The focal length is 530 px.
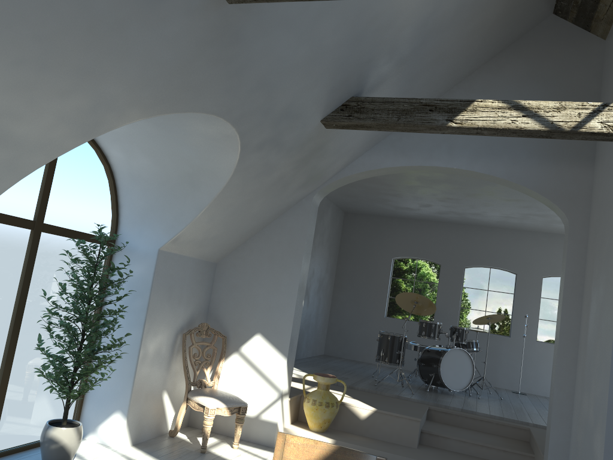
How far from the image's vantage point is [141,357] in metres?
4.89

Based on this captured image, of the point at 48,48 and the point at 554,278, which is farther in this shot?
the point at 554,278

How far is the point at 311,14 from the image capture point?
3365 millimetres

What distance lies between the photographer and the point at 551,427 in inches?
188

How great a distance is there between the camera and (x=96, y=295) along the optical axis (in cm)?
416

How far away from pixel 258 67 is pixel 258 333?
315 centimetres

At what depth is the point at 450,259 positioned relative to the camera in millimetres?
10301

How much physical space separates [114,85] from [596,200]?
4.11m

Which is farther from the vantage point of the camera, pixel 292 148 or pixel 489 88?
pixel 489 88

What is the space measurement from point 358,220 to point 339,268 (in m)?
1.06

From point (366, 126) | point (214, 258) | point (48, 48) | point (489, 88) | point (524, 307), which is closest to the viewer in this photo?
point (48, 48)

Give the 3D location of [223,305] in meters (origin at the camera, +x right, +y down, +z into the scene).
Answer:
(-0.93, 0.84, 5.96)

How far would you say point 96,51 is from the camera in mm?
2701

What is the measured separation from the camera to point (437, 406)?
6.74 metres

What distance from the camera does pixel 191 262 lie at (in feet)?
18.2

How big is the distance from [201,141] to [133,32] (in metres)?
1.59

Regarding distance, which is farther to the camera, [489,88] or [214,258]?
[214,258]

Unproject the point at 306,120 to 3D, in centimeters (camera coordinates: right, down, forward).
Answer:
(0, -92, 446)

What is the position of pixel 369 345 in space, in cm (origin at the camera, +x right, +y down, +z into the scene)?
(124, 228, 1050)

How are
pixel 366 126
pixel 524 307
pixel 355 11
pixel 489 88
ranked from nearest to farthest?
pixel 355 11
pixel 366 126
pixel 489 88
pixel 524 307

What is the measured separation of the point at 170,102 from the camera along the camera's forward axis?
3332mm

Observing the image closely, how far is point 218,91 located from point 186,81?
0.30 metres

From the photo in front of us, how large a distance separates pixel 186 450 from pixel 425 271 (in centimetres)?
664
